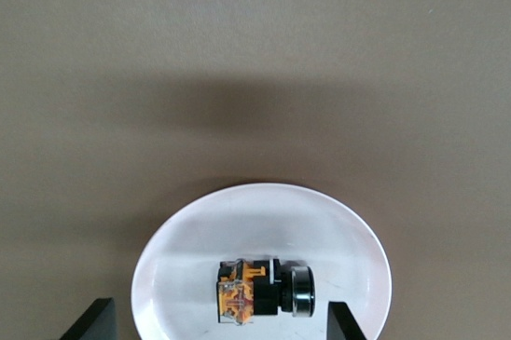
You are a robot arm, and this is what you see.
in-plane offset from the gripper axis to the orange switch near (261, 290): Right: 2.0 cm and down: 2.2 cm
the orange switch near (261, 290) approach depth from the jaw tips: 7.1 cm
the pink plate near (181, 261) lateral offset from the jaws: Left: 3.6 cm
